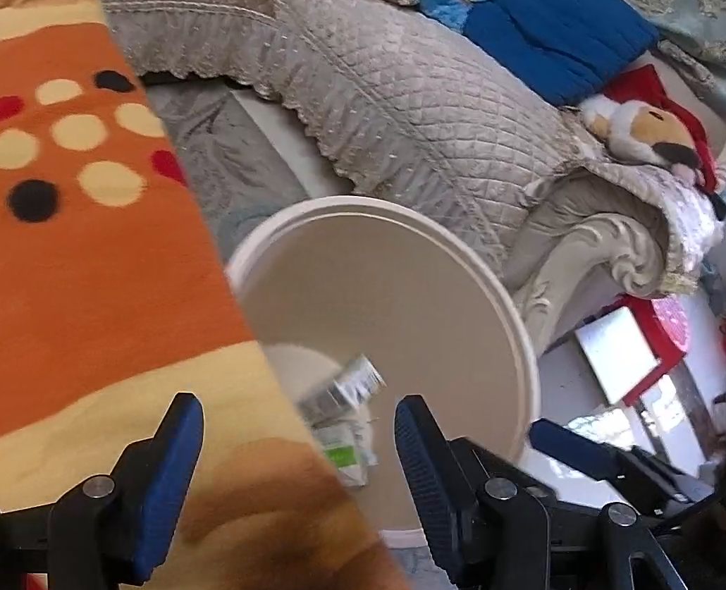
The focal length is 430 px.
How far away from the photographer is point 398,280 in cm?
41.8

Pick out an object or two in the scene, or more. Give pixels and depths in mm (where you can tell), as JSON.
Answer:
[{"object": "carton", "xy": [345, 387]}, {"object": "quilted sofa", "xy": [374, 73], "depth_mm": 782}, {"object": "bin", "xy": [508, 321], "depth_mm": 371}, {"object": "pack", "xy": [345, 454]}]

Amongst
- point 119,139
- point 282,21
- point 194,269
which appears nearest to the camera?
point 194,269

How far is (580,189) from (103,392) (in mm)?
639

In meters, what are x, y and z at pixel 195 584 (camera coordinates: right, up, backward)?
(-0.053, -0.098, -0.115)

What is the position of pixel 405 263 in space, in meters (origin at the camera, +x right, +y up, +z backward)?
(0.040, 0.029, -0.400)

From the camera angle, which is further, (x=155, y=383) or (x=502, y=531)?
(x=155, y=383)

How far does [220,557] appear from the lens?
0.12m

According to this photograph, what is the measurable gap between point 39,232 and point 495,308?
348 millimetres

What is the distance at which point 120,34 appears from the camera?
75.7 cm

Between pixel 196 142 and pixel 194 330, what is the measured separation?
91.6 centimetres

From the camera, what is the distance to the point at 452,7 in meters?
0.89

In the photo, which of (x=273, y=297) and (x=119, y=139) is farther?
(x=273, y=297)

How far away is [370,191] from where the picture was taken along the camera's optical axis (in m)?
0.86

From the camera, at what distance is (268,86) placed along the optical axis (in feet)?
3.50

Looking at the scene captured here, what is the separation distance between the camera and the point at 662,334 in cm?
94.2

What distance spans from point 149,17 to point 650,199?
1047 mm

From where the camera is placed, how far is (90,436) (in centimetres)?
12.6
